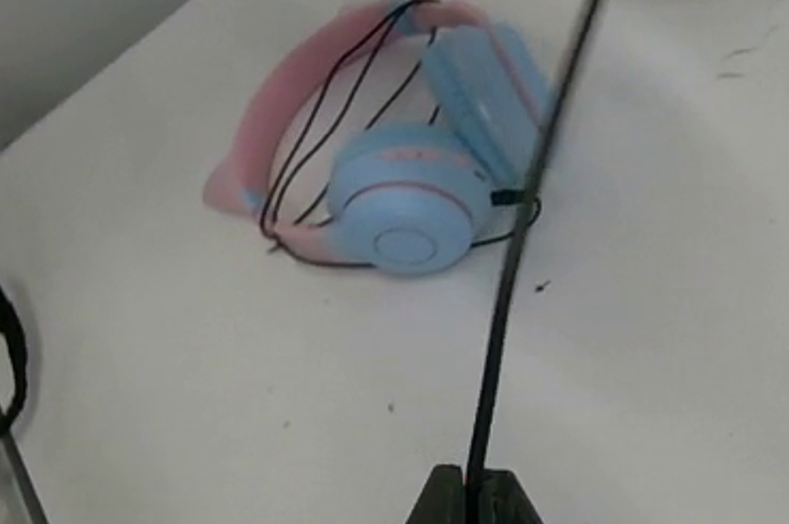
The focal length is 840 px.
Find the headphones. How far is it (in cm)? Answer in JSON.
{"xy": [414, 190], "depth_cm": 41.3}
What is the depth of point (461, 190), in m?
0.42
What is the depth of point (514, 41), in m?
0.43
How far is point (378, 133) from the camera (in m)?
0.42
